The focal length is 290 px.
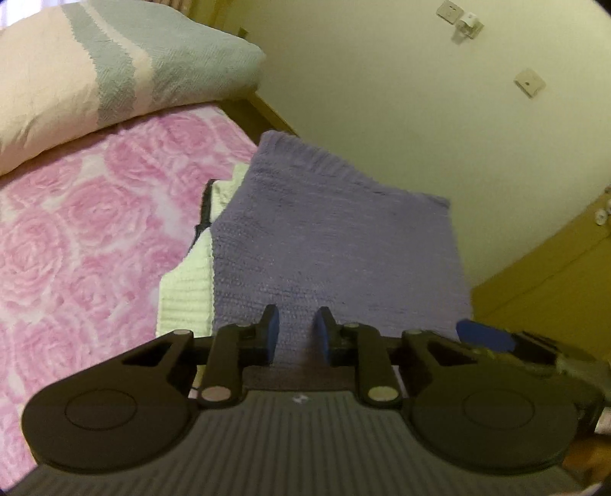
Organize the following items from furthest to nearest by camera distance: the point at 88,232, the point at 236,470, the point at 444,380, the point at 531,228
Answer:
1. the point at 531,228
2. the point at 88,232
3. the point at 444,380
4. the point at 236,470

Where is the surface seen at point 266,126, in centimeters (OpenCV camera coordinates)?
(-18.2, -61.3, 142.7)

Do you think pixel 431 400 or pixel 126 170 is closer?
pixel 431 400

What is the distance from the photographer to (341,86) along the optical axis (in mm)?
1119

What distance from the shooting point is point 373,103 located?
1.062 m

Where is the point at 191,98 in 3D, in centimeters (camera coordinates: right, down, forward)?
(-21.8, -28.3, 48.4)

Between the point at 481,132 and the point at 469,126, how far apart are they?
0.050 meters

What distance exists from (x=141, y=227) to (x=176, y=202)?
0.218 feet

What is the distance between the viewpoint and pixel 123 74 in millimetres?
336

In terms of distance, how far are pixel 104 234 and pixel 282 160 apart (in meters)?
0.271

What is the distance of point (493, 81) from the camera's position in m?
0.707

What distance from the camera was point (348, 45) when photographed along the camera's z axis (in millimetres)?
1005

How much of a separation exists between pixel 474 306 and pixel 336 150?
931 mm

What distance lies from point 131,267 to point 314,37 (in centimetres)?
128.8

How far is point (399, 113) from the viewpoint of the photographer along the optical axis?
1008mm

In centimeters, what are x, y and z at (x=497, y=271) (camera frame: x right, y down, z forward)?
(81.4, 13.0, 96.0)

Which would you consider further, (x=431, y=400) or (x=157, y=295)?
(x=157, y=295)

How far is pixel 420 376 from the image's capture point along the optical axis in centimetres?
6.9

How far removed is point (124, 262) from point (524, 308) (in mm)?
1215

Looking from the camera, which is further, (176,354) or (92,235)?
(92,235)

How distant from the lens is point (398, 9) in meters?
0.791

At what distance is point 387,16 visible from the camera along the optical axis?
835 millimetres

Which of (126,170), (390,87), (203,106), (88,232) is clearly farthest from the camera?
(390,87)
